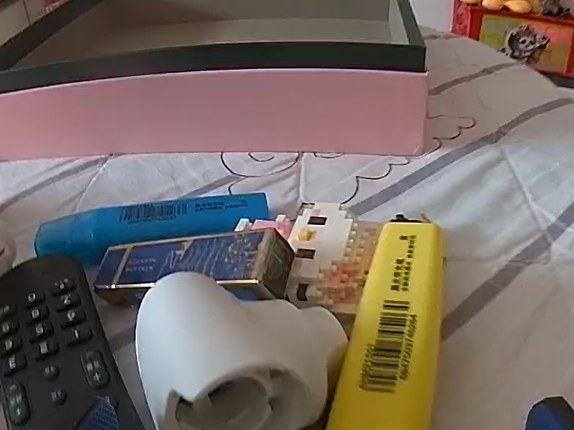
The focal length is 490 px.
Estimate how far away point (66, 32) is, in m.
0.343
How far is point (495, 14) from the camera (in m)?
1.032
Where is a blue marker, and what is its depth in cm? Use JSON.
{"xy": [154, 225], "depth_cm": 19.0}
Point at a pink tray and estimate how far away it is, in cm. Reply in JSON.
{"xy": [193, 114], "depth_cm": 23.8}
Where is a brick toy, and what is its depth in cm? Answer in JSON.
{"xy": [334, 253], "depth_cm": 16.1}
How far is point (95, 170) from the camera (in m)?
0.245
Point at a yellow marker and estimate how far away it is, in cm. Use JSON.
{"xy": [390, 379], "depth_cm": 12.6}
